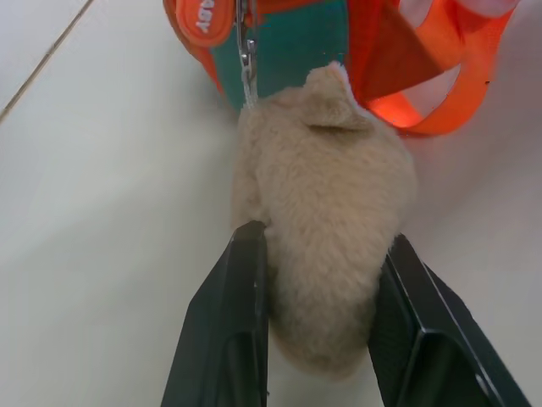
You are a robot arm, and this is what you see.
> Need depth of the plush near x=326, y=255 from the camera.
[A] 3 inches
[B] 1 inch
A
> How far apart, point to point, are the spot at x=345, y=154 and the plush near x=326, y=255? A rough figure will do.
1 inch
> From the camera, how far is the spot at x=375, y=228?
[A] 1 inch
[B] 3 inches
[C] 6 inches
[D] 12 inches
B
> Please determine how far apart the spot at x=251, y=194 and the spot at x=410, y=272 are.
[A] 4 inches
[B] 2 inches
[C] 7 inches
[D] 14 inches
B
